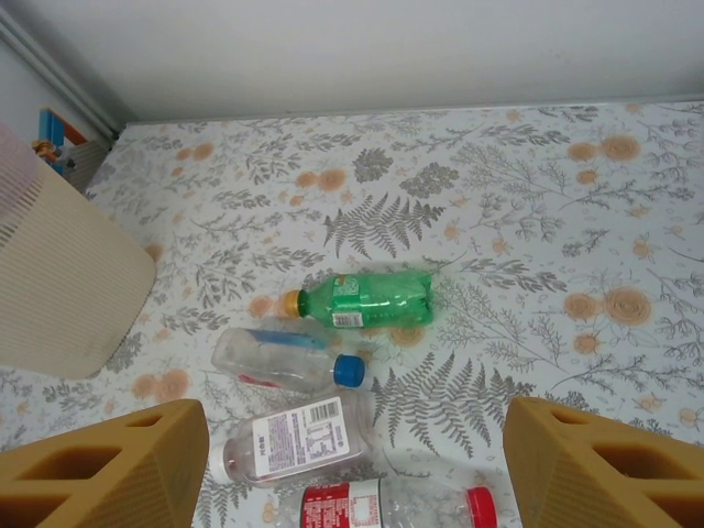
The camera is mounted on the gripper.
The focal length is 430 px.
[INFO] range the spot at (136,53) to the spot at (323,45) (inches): 14
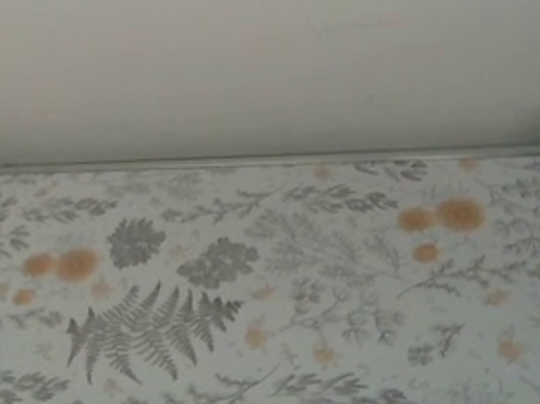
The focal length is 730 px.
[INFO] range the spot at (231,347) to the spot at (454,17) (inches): 14
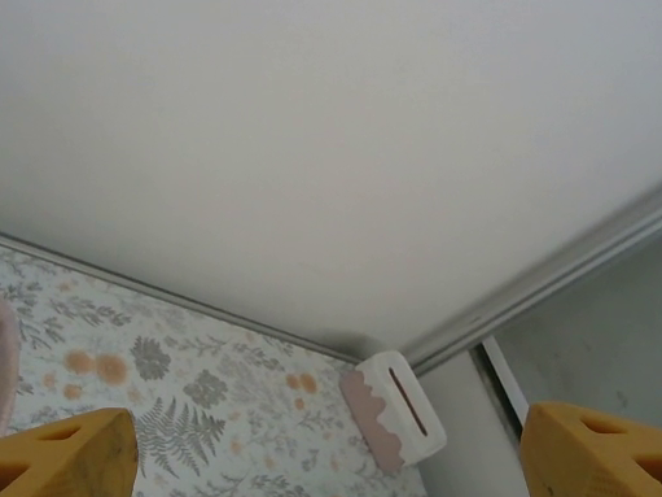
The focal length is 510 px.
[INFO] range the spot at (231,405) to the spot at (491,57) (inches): 23
